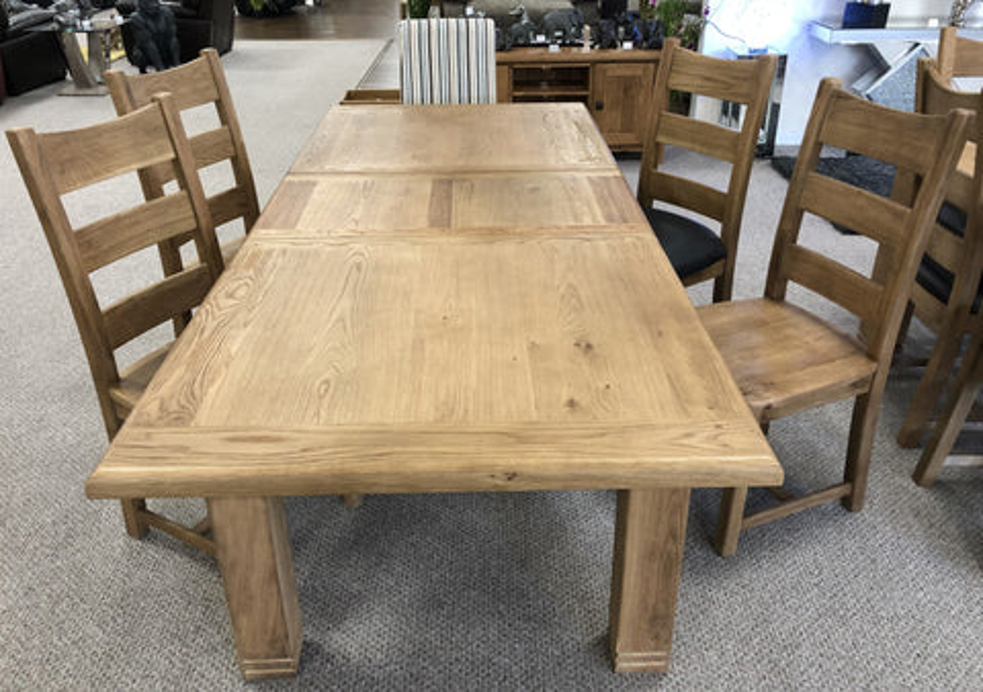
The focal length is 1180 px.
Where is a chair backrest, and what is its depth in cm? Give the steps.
Position in the image: (121, 226)
Endpoints: (109, 123), (117, 426)
Apparent size = √((117 - 109)² + (426 - 123)²) = 303 px
Real size ≈ 61.0 cm
Depth = focal length × real size / apparent size = 1180 × 61.0 / 303 = 237.6 cm
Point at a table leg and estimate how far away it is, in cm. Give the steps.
Position in the image: (646, 576)
Endpoints: (635, 670), (656, 490)
Apparent size = √((656 - 635)² + (670 - 490)²) = 181 px
Real size ≈ 33.2 cm
Depth = focal length × real size / apparent size = 1180 × 33.2 / 181 = 216.4 cm
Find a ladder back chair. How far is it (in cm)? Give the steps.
Position in the image: (809, 342)
Endpoints: (732, 551), (891, 113)
Apparent size = √((891 - 732)² + (551 - 113)²) = 466 px
Real size ≈ 97.8 cm
Depth = focal length × real size / apparent size = 1180 × 97.8 / 466 = 247.6 cm
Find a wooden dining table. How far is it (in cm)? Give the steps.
Position in the image: (443, 357)
Endpoints: (142, 400), (701, 332)
Apparent size = √((701 - 142)² + (400 - 332)²) = 563 px
Real size ≈ 99.5 cm
Depth = focal length × real size / apparent size = 1180 × 99.5 / 563 = 208.5 cm
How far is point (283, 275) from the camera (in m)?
2.263
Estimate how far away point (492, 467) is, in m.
1.780
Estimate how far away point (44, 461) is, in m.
2.871
